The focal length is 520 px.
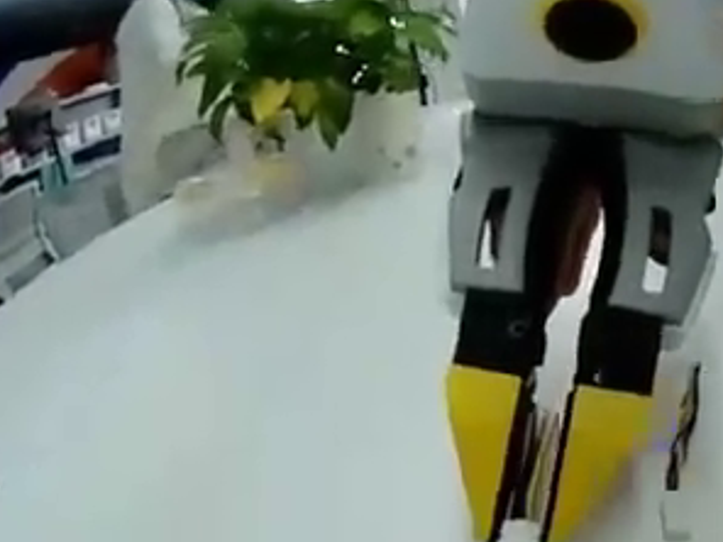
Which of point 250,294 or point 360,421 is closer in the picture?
point 360,421

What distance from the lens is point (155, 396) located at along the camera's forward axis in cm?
30.1

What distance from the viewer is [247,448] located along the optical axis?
229 millimetres

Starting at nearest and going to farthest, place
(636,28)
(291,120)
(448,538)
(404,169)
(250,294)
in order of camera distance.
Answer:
1. (636,28)
2. (448,538)
3. (250,294)
4. (291,120)
5. (404,169)

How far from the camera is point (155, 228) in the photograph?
0.873 meters

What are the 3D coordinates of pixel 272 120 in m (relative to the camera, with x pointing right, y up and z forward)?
(-0.122, 0.192, 0.641)

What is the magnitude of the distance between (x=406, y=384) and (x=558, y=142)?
137 mm

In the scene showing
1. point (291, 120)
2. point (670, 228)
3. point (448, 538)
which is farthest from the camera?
point (291, 120)

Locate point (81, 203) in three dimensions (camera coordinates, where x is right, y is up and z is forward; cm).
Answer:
(-162.5, 43.2, 262.9)

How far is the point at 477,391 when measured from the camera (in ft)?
0.428

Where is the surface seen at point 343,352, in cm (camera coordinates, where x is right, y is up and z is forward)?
(-1.1, -4.5, 28.7)

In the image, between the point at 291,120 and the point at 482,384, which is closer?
the point at 482,384

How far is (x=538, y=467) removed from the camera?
0.136 metres

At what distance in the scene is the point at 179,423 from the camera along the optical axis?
26.5 centimetres

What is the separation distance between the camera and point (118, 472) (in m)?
0.238

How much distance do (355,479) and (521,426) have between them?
87 millimetres

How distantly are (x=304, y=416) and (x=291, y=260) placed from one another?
0.239 metres

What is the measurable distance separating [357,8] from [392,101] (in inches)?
5.27

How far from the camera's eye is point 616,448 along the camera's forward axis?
4.48 inches

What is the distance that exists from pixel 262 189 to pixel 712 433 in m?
0.608

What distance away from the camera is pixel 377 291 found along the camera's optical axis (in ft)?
1.150

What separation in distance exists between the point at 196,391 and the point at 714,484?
0.880 feet

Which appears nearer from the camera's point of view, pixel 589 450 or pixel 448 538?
pixel 589 450
